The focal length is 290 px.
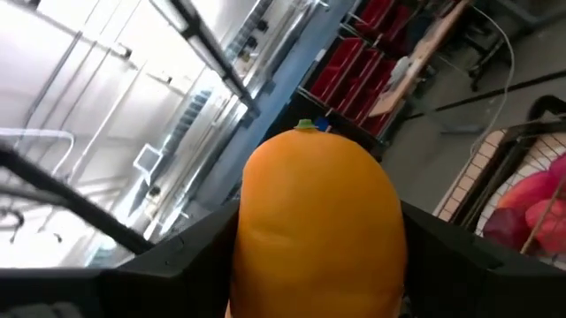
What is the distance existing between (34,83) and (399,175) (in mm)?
3600

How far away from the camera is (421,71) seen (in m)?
2.41

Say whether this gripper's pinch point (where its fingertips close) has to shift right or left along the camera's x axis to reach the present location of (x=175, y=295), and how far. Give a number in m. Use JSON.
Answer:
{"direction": "left", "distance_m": 0.032}

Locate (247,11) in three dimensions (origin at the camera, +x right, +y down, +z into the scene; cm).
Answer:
(-53.2, -214.1, 409.3)

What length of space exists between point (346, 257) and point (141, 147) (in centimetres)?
432.3

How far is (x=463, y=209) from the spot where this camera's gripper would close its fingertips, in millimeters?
732

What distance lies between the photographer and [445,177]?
2488 millimetres

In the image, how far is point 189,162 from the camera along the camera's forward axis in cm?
491.4

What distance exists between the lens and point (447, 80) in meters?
3.80

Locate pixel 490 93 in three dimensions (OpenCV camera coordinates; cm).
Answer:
(192.4, -62.9, 264.1)

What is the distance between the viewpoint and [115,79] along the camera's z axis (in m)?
2.81

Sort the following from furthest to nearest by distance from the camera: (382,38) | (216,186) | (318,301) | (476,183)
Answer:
(216,186)
(382,38)
(476,183)
(318,301)

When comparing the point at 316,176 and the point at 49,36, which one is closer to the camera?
the point at 316,176

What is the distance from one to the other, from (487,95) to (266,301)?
3.27 metres

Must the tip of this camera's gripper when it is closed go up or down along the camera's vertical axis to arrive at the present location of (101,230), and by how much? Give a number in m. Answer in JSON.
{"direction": "down", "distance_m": 0.139}

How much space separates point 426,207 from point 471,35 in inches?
81.28

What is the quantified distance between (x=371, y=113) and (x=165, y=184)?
137.15 inches

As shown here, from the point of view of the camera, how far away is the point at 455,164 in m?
2.47

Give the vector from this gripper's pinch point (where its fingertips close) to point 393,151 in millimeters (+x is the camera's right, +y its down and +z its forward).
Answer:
(1546, -148, 3969)

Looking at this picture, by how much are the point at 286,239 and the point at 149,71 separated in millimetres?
3542

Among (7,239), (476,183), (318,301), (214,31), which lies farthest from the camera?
(214,31)

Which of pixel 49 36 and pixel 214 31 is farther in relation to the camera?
pixel 214 31

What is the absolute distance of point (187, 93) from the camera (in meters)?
3.86

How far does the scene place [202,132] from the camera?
4646mm

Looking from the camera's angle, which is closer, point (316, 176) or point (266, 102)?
point (316, 176)

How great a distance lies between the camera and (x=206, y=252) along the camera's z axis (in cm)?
7.0

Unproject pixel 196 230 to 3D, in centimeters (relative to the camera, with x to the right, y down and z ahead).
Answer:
(-2.4, 1.9, 7.7)
